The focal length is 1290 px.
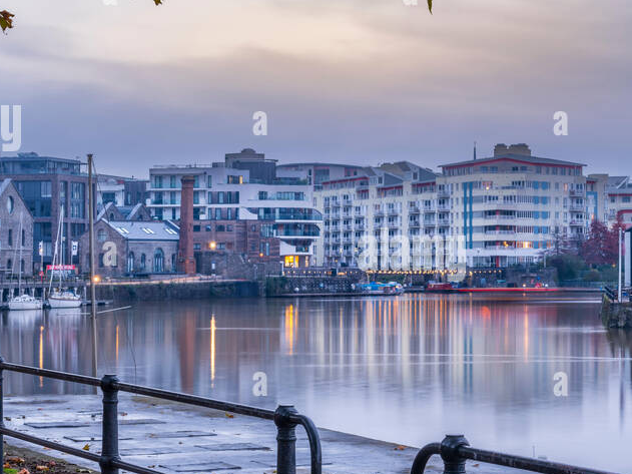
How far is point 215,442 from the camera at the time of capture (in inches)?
895

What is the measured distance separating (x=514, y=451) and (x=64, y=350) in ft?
158

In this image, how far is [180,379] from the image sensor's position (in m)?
58.7

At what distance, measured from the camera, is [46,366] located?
224 feet

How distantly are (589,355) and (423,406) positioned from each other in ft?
87.1

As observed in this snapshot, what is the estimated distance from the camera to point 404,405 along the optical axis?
49961 mm

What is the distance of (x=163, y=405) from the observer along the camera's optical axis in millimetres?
31020

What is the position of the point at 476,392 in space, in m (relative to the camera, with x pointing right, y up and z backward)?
(6.85, -6.64, -54.60)

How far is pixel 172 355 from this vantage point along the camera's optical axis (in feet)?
244

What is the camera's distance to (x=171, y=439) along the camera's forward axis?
75.8 ft

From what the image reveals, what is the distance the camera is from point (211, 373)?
62291 millimetres

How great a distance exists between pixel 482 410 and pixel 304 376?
48.8 ft

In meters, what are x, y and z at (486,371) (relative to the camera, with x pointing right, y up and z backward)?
(8.59, -6.77, -64.47)

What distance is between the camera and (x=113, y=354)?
75.9m

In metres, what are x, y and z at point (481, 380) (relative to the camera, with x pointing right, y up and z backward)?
(7.76, -6.72, -59.99)
